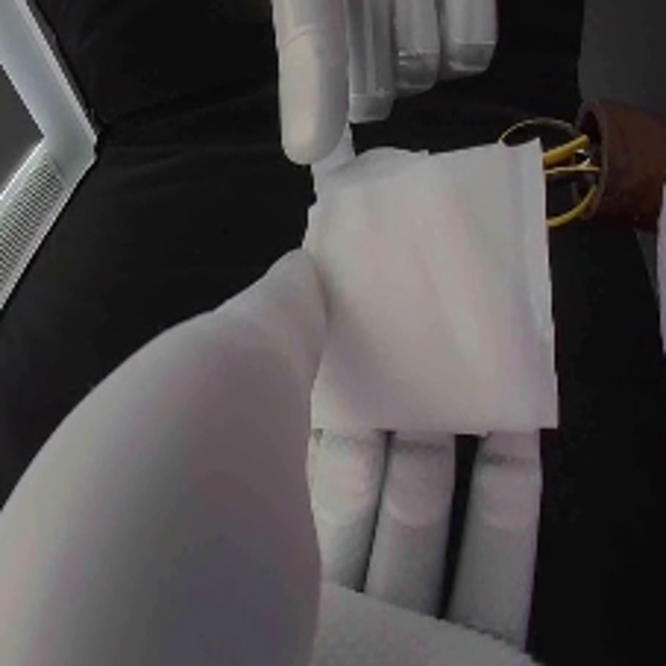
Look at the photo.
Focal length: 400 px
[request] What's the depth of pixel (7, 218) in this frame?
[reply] 110.6 cm
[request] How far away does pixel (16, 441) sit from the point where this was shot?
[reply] 82.2 cm
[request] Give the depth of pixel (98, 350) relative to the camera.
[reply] 90.5 cm
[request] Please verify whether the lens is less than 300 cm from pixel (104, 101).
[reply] yes
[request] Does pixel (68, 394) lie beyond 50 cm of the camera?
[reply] yes
